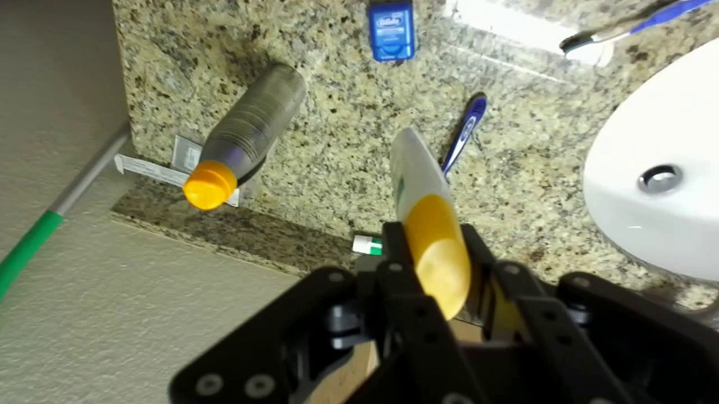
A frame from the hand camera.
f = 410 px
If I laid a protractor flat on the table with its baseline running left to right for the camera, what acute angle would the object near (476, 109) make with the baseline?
~76 deg.

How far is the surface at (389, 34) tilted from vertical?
~84 deg.

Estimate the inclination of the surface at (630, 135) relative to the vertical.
~87 deg.

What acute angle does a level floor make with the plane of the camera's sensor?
~42 deg.

